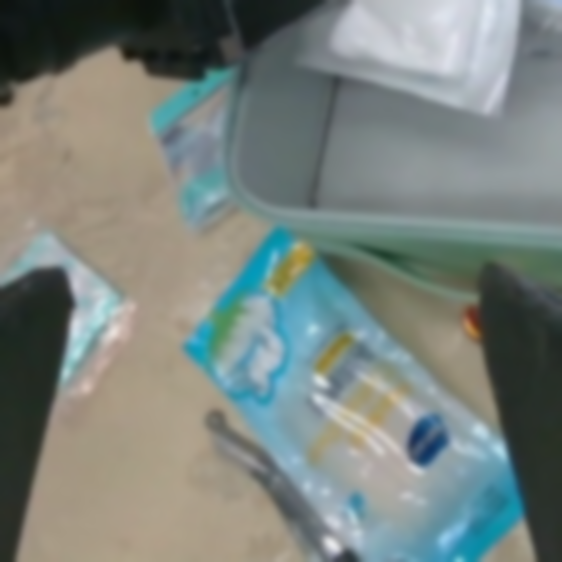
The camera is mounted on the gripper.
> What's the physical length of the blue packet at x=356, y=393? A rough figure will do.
~174 millimetres
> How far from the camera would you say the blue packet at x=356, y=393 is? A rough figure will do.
~347 millimetres
